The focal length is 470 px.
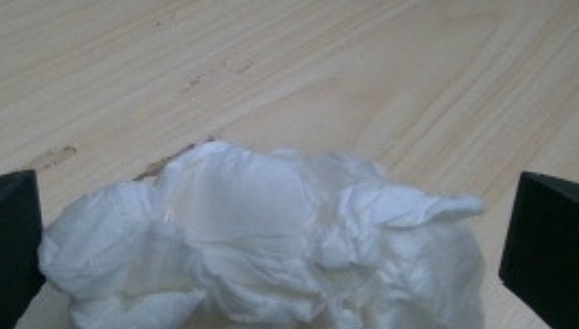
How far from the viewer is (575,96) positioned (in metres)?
0.194

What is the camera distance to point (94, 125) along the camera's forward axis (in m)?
0.150

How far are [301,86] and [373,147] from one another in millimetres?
34

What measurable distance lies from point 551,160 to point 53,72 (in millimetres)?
177

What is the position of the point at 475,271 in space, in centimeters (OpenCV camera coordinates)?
(3.9, 2.2, 10.5)

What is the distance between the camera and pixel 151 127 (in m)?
0.153

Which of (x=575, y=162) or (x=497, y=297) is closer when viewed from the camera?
(x=497, y=297)

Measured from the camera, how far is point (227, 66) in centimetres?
17.4

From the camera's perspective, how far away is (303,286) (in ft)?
0.277

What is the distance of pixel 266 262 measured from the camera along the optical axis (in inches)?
3.34

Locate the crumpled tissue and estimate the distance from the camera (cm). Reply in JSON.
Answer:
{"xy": [275, 279], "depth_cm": 8.4}

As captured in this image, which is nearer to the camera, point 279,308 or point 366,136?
point 279,308

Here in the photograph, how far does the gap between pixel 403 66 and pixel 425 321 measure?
113 mm

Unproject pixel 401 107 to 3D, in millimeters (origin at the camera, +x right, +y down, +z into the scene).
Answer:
(40, -20, 176)

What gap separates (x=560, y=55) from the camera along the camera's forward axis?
20.7cm

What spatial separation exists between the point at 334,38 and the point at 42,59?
0.367 feet

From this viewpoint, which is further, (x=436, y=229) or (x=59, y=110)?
(x=59, y=110)

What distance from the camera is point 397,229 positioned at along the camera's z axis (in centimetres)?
9.2
